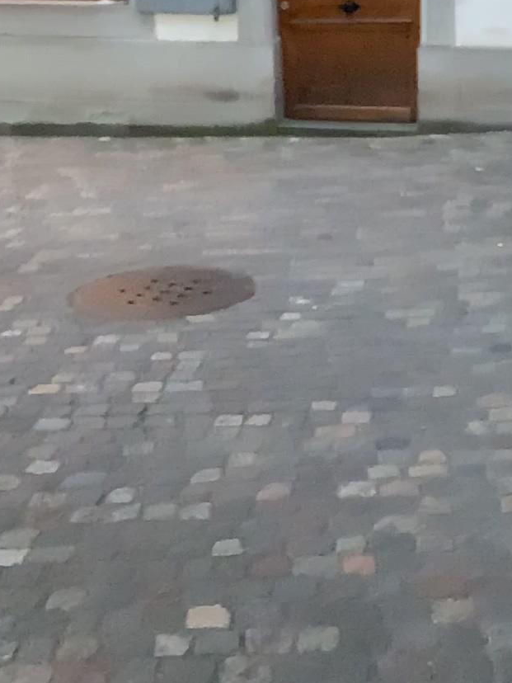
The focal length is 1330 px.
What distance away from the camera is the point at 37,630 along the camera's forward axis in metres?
2.78

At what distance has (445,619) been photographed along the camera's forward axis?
2.68 metres

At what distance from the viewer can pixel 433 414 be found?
12.3ft

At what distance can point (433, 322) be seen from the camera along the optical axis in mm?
4595

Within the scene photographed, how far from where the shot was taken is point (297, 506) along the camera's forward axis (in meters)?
3.25

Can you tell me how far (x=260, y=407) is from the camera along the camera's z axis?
154 inches
